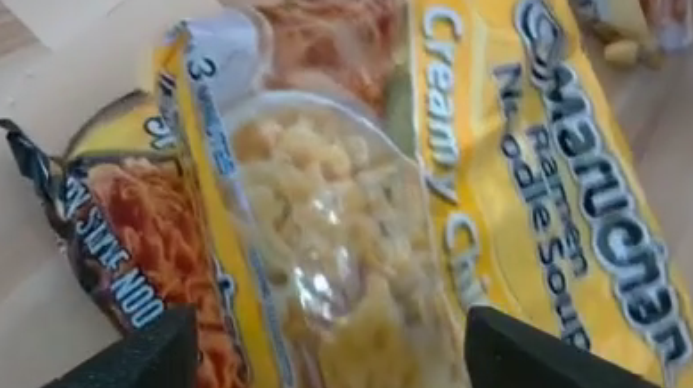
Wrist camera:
Pointing the fingers straight at the dark packet at x=120, y=243 calls for a shift of 4.5 cm left and 1.0 cm up.
In camera coordinates, the dark packet at x=120, y=243 has a depth of 12.4 cm.
